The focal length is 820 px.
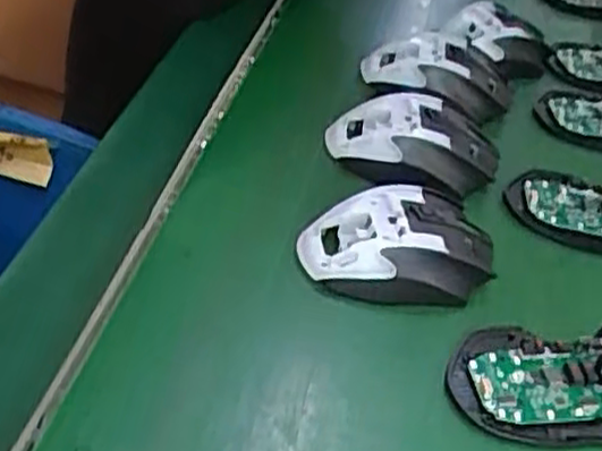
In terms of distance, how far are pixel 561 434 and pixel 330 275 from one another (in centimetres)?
14.8

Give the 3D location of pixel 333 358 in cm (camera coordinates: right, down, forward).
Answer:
(1.7, 7.0, 43.5)

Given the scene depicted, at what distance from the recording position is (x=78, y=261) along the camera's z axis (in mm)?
455

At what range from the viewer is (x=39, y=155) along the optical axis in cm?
78.4

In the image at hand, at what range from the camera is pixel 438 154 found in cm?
54.5

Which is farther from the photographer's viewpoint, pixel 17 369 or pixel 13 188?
pixel 13 188

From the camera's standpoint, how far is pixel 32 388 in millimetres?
435

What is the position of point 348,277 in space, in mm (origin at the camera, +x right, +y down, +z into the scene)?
(27, 29, 459)

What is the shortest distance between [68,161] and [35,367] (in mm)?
381

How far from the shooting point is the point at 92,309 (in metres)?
0.434

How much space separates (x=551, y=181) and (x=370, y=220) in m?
0.173

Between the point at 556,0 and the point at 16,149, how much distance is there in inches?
22.04

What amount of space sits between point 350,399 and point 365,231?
0.331 ft

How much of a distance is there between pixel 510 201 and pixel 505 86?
114mm

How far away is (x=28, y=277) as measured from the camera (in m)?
0.447

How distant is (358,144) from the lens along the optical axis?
546 mm

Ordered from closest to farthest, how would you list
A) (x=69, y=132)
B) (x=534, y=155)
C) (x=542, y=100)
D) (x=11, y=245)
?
(x=534, y=155)
(x=542, y=100)
(x=69, y=132)
(x=11, y=245)

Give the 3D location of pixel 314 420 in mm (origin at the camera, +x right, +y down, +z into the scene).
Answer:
(7, 94, 396)

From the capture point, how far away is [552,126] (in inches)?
25.14

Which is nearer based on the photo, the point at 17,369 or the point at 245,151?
the point at 17,369

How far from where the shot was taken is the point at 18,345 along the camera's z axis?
43.6 cm

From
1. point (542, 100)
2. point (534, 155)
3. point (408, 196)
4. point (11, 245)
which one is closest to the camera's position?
point (408, 196)

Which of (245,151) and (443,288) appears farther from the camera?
(245,151)
